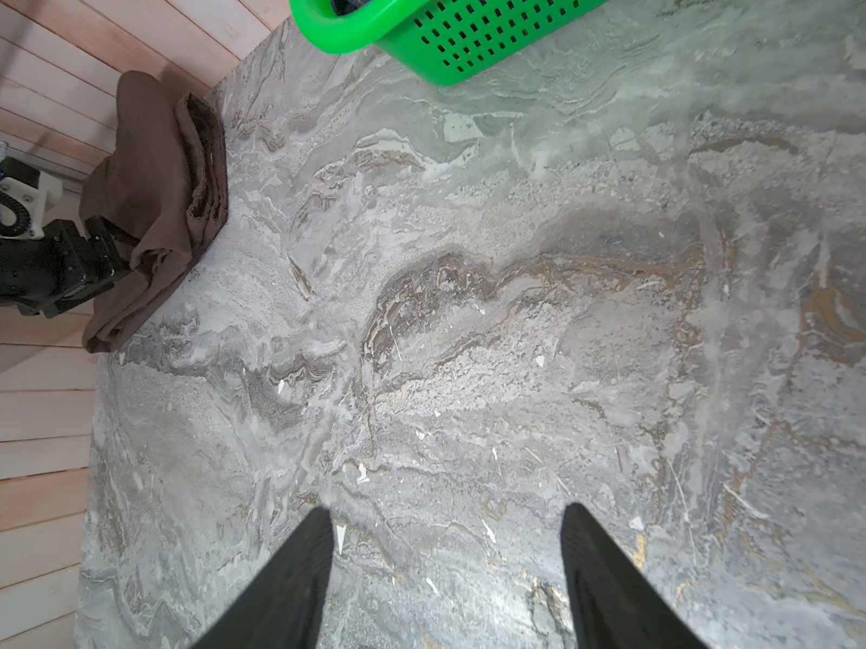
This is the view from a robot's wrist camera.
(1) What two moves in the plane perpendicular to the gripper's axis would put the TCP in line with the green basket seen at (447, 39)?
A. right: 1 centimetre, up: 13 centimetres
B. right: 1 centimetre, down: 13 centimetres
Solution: A
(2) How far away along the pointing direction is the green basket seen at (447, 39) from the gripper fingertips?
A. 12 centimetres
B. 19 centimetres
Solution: B
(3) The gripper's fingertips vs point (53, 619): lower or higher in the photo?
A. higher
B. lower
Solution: A
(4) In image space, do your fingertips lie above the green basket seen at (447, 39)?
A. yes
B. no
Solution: B
